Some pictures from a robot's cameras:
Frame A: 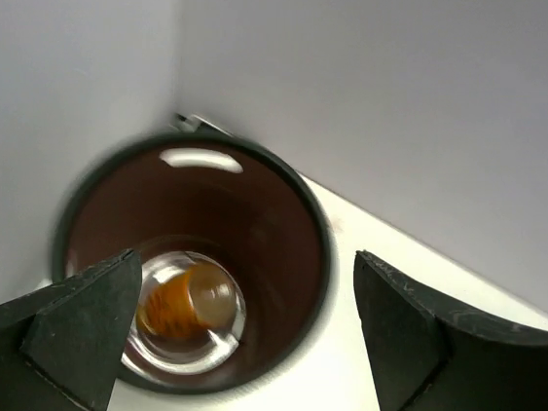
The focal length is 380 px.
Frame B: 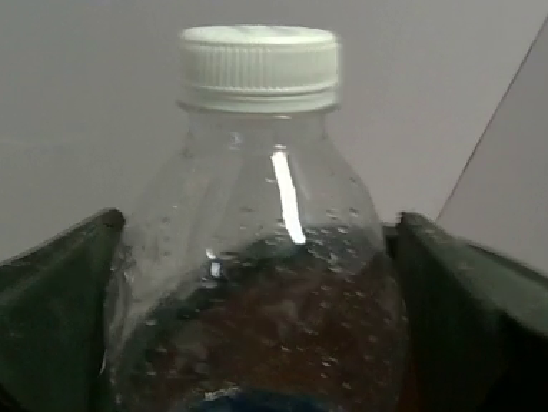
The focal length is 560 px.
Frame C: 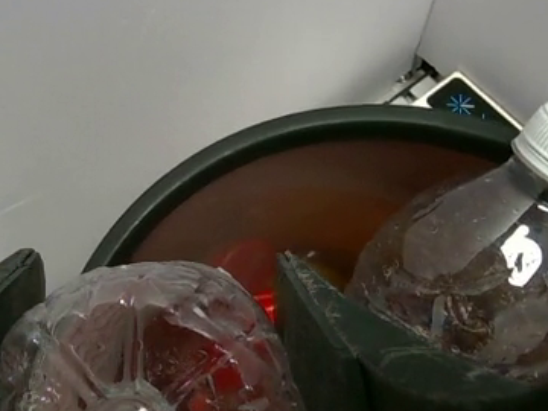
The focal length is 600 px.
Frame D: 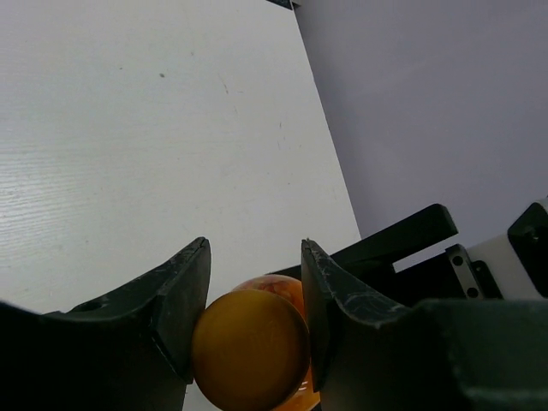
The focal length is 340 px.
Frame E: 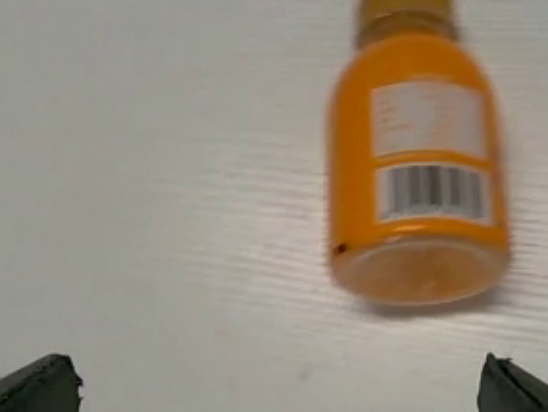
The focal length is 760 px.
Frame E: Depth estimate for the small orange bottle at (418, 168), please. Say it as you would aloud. twenty-five centimetres
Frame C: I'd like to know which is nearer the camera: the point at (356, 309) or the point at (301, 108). the point at (356, 309)
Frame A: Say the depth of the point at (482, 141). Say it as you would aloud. forty-three centimetres
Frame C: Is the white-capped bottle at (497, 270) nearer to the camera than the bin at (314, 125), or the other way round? the white-capped bottle
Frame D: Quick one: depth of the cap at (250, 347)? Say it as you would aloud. ten centimetres
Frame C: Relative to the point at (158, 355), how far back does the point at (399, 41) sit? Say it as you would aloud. thirty-six centimetres
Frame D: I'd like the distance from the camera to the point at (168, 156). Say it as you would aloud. forty-three centimetres
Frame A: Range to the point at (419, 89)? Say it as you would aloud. forty-one centimetres
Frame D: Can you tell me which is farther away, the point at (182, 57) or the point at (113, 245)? the point at (182, 57)
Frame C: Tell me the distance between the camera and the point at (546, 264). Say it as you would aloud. seventeen centimetres
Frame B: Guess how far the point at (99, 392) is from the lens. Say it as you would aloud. thirteen centimetres
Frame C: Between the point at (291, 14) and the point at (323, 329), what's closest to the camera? the point at (323, 329)
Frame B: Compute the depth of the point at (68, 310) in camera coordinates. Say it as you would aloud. eleven centimetres
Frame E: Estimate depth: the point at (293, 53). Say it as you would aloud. thirty-four centimetres
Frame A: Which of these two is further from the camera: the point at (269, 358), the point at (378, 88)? the point at (378, 88)
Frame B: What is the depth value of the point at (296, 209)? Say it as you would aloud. eleven centimetres
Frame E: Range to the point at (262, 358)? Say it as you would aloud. thirty-one centimetres
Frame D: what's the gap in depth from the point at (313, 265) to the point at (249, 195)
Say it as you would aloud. forty-one centimetres
